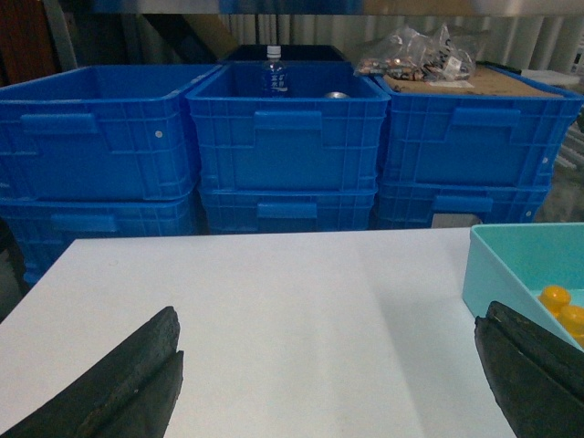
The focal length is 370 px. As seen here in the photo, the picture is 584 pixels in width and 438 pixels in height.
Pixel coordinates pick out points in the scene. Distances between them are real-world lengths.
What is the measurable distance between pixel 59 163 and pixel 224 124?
0.837ft

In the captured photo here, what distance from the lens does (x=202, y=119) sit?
56.8 centimetres

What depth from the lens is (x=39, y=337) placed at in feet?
1.38

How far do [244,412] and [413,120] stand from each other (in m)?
0.51

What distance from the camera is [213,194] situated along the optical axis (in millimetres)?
635

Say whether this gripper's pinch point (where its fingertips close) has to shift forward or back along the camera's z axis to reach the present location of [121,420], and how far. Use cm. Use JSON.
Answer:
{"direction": "back", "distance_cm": 2.5}

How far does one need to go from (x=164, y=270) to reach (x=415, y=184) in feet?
1.48

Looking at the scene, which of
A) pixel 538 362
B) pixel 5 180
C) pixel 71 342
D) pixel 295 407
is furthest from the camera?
pixel 5 180

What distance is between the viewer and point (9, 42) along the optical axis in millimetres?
801

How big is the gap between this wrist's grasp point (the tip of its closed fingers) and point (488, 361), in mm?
45

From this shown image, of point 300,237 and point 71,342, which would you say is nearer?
point 71,342

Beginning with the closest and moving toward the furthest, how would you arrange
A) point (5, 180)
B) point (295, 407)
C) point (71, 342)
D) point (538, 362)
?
point (538, 362) < point (295, 407) < point (71, 342) < point (5, 180)

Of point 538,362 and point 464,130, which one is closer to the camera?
point 538,362

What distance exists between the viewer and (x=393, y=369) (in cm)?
38.1

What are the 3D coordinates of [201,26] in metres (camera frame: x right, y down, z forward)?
(-0.360, -0.728, 1.317)

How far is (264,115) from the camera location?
55.1cm

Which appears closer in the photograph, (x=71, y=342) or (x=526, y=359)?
(x=526, y=359)

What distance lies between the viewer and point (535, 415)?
3.24 inches

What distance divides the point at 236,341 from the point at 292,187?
299 mm

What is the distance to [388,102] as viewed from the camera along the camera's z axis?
0.61m

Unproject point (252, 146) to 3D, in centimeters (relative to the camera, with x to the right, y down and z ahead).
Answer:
(-7.9, -13.3, 59.2)

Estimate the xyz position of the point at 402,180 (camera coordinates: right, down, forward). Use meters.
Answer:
(0.184, -0.089, 0.672)

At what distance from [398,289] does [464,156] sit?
0.30m

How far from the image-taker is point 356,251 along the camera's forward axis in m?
0.57

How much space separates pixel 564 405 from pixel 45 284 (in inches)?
23.06

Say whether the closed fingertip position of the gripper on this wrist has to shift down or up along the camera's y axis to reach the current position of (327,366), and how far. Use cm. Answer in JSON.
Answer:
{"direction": "down", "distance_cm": 12.1}

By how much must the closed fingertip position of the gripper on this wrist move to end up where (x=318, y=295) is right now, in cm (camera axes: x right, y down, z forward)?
(1.3, 6.4, 38.3)
